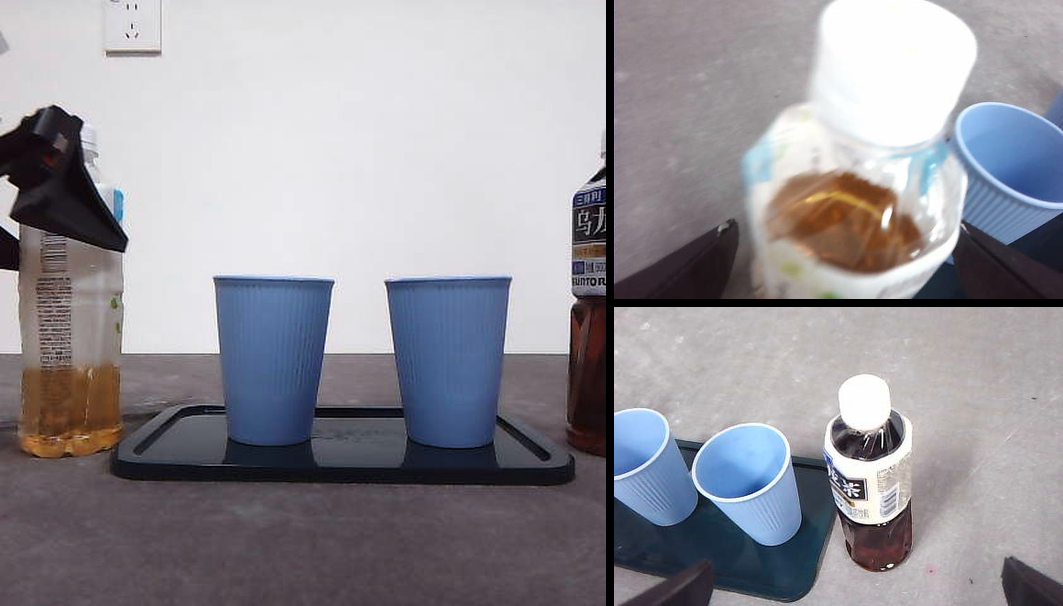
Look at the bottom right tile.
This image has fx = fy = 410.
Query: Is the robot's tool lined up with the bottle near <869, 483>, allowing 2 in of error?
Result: Yep.
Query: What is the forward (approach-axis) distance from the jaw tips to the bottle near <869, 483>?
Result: About 5.7 in.
